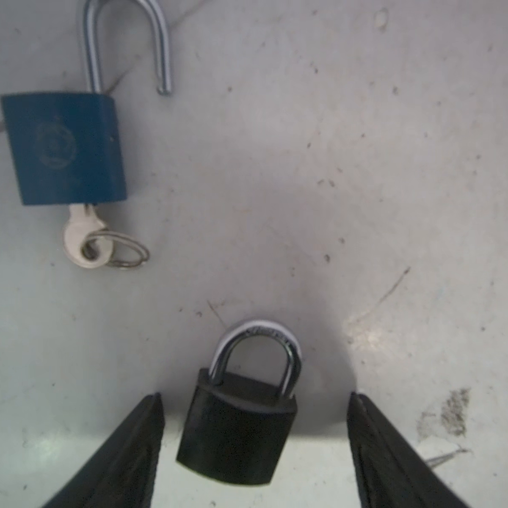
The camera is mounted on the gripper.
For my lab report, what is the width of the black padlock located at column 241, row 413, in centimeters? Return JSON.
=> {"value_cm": 3.1}
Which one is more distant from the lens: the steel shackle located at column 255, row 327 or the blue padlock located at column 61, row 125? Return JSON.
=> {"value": "steel shackle"}
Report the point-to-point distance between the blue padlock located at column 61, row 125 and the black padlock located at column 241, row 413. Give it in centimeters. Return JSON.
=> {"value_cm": 8.5}
